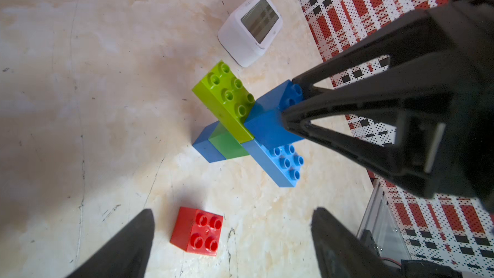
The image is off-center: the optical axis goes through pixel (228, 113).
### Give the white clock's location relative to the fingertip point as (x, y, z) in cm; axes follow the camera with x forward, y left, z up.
20.2, -3.3, 18.3

